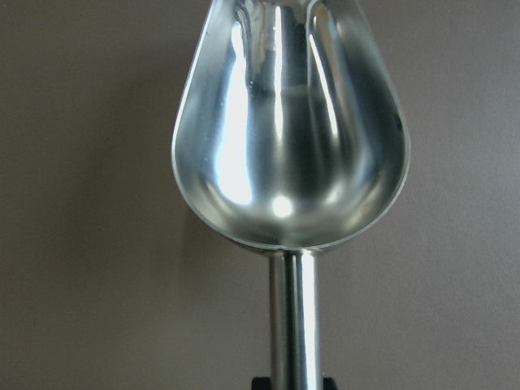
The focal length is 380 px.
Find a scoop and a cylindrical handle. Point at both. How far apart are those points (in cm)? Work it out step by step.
Scoop: at (291, 142), depth ≈ 16.8 cm
Cylindrical handle: at (295, 340), depth ≈ 11.0 cm
Difference across the image ≈ 6.6 cm
Depth difference = 16.8 - 11.0 = 5.8 cm
Total distance = √(difference across the image² + depth difference²) = √(6.6² + 5.8²) = 8.8 cm
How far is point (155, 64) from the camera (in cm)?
23.1
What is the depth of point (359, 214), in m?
0.15
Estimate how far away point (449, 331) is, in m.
0.21
